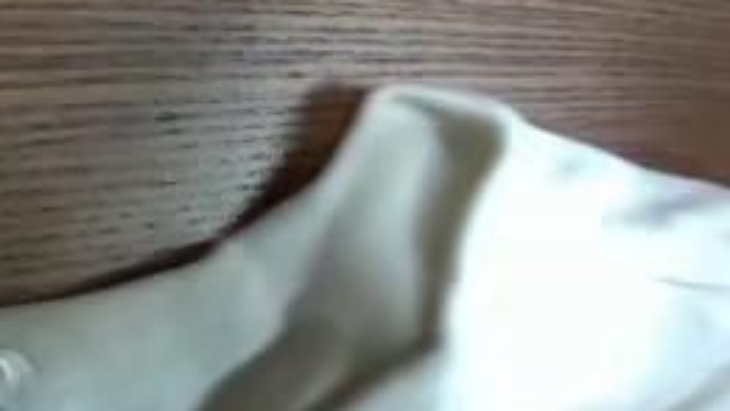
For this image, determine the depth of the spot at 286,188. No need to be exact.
Close to 13 cm.
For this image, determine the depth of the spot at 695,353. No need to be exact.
Close to 22 cm.
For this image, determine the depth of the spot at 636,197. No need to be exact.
Close to 20 cm.
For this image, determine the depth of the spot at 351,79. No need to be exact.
Close to 14 cm.
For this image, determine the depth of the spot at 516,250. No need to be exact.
Close to 17 cm.
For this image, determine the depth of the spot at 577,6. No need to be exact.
Close to 18 cm.
